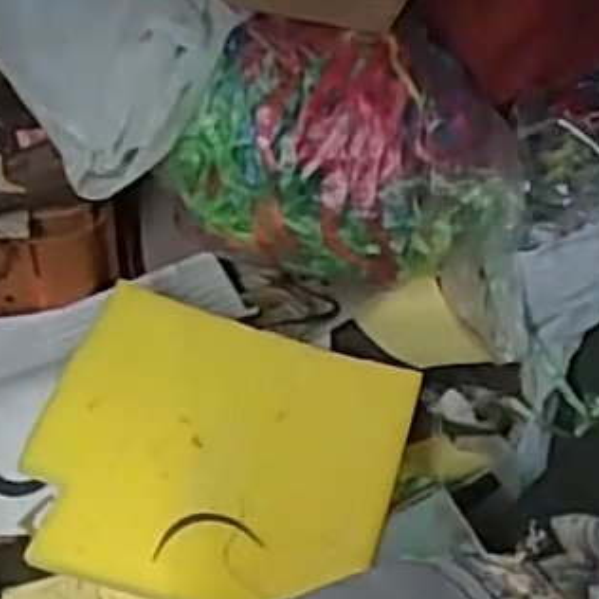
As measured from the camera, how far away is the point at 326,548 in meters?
0.801

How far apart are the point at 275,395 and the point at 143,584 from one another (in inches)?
6.89

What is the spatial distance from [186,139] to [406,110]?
174 mm

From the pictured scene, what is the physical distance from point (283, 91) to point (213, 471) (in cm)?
29.7

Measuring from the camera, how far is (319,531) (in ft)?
2.655

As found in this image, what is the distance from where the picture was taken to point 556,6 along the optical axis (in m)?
0.891

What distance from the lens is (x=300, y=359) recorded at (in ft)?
2.872

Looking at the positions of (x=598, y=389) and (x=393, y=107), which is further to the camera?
(x=598, y=389)

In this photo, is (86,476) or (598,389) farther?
(598,389)

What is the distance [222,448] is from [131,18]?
0.327 metres

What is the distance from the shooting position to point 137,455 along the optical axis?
2.733ft

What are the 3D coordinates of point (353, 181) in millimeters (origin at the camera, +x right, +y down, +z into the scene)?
(43, -94, 857)

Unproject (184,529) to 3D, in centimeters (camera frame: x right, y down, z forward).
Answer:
(-8.3, 16.7, 79.4)

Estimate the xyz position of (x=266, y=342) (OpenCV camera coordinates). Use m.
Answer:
(-0.026, 0.034, 0.879)

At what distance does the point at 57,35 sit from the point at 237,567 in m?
0.402

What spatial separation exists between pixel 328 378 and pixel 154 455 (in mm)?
149

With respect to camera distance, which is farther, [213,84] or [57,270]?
[57,270]

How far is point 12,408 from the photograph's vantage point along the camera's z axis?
37.35 inches

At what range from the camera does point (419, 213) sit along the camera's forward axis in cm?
86.6

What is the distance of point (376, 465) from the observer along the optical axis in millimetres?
847

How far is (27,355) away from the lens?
97.1 cm
